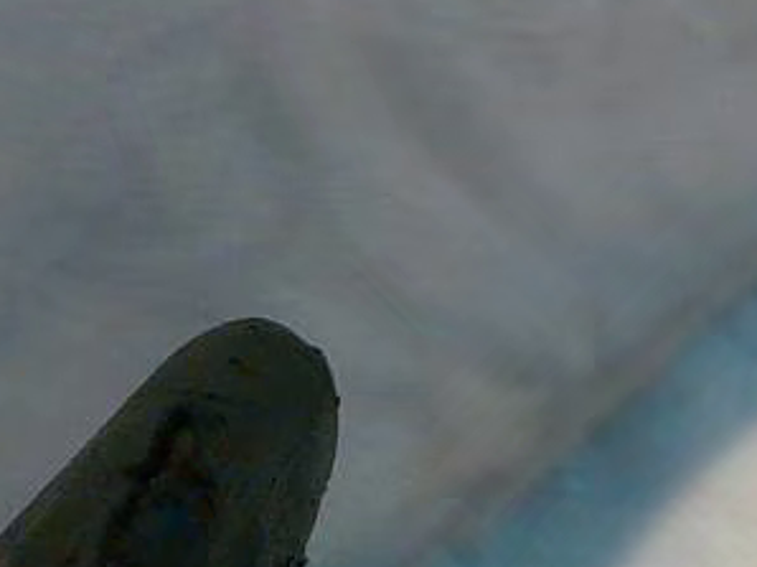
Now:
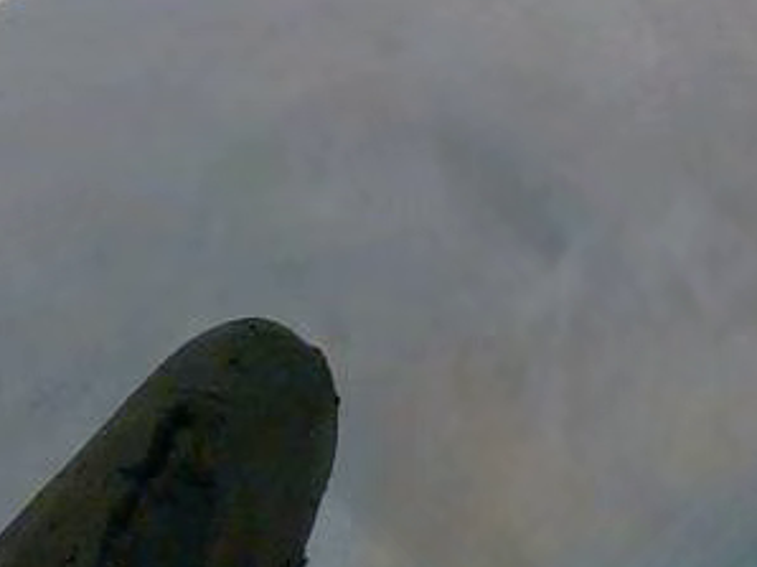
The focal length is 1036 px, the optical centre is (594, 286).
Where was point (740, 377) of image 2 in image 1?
[734, 107]
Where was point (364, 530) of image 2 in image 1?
[432, 175]
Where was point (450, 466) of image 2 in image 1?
[500, 136]
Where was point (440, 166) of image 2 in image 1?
out of view
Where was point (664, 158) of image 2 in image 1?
out of view
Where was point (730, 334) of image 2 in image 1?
[726, 70]
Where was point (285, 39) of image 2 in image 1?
out of view
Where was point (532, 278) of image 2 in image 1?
out of view
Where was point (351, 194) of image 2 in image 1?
out of view
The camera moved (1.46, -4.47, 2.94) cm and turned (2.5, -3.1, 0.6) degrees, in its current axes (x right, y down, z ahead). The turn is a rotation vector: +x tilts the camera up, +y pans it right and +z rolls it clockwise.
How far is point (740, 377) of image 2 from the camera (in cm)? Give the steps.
Match in image 1: (734, 107)
Lens distortion: small
Without the rotation = (734, 107) rotated by (-2.5, 3.1, -0.6) degrees = (789, 150)
Disparity in y = 150 − 377 = -227 px
Pixels from centre = 150 − 286 = -136 px
Depth = (focal length × move down − pixels from centre × move ahead) / disparity = (1036 × (-4.47) − (-136) × 2.94) / (-227) = (-4630.92 − (-399.84)) / (-227) = -4231.08 / (-227) = 18.6 cm
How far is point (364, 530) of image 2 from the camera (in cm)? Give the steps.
Match in image 1: (432, 175)
Lens distortion: small
Without the rotation = (432, 175) rotated by (-2.5, 3.1, -0.6) degrees = (489, 223)
Disparity in y = 223 − 530 = -307 px
Pixels from centre = 223 − 286 = -63 px
Depth = (focal length × move down − pixels from centre × move ahead) / disparity = (1036 × (-4.47) − (-63) × 2.94) / (-307) = (-4630.92 − (-185.22)) / (-307) = -4445.7 / (-307) = 14.5 cm
